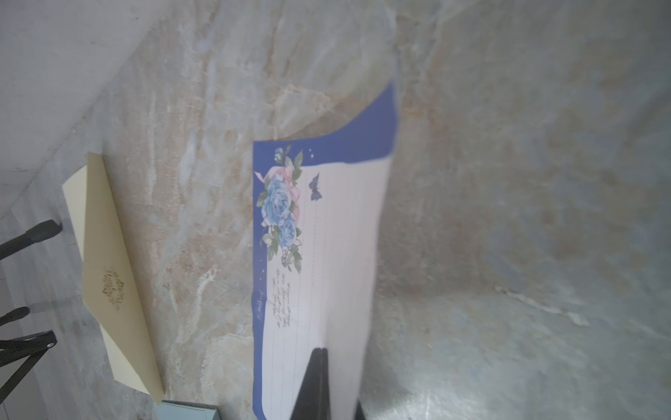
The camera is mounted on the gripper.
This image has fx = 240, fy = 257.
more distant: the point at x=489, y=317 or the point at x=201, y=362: the point at x=201, y=362
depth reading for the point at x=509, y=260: 0.09 metres
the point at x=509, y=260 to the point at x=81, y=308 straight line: 0.45 metres
